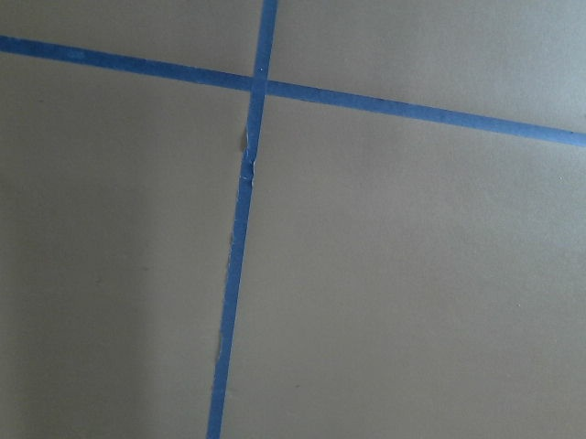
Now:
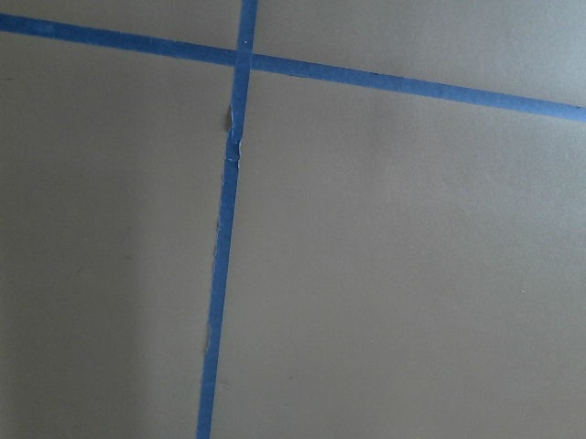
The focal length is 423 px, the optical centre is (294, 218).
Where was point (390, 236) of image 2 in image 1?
[394, 252]
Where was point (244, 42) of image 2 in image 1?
[260, 70]
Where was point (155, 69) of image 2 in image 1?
[176, 94]
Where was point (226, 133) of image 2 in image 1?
[241, 153]
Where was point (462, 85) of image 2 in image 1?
[463, 111]
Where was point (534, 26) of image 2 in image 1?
[530, 57]
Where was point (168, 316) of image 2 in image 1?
[182, 325]
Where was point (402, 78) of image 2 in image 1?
[406, 104]
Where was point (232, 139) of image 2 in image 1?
[246, 159]
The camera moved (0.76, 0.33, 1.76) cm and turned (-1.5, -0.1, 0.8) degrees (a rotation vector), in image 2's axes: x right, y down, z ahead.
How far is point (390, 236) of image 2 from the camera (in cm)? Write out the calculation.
Same point in image 1: (394, 252)
Lens distortion: small
Corrected for the turn = (394, 252) rotated by (1.5, 0.1, -0.8) degrees = (395, 239)
Disparity in x = 395 − 390 = 5 px, too small to triangulate
Depth ≈ 31.0 cm
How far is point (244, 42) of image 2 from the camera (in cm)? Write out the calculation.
Same point in image 1: (260, 70)
Lens distortion: small
Corrected for the turn = (260, 70) rotated by (1.5, 0.1, -0.8) degrees = (258, 58)
Disparity in y = 58 − 42 = 16 px
Pixels from centre = 58 − 218 = -160 px
Depth = (focal length × move down − pixels from centre × move ahead) ÷ disparity = (423 × 0.33 − (-160) × 1.76) ÷ 16 = (139.59 − (-281.6)) ÷ 16 = 421.19 ÷ 16 = 26.3 cm
